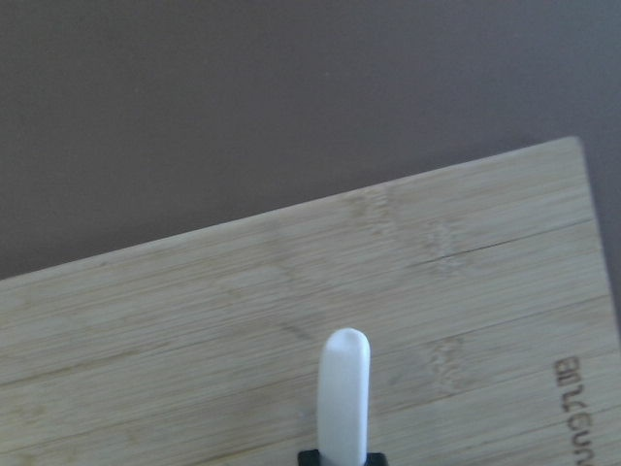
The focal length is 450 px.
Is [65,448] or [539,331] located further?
[539,331]

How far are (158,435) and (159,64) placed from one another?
0.163 m

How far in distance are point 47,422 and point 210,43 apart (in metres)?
0.179

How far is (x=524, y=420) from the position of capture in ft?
0.676

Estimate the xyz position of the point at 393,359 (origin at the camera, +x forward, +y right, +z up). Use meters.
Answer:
(0.201, 0.037, -0.055)

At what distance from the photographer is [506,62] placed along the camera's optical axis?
0.727 ft

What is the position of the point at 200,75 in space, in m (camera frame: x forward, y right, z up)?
(0.208, -0.051, 0.074)

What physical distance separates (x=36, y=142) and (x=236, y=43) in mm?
100

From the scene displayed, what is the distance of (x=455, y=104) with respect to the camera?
21.9cm

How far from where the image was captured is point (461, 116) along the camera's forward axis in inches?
8.64

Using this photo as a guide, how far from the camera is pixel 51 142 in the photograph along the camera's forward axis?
0.659 feet

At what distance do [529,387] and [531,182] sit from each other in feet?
0.312

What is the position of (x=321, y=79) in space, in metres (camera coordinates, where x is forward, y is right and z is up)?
(0.213, 0.005, 0.074)

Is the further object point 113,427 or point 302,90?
point 302,90

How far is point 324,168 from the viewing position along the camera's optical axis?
0.696 ft

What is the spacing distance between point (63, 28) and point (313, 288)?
16.2 cm

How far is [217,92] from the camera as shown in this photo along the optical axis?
0.684 feet

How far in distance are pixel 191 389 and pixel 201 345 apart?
1.9 cm

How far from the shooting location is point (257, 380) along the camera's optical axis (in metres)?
0.195

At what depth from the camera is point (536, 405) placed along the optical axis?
20.7 cm
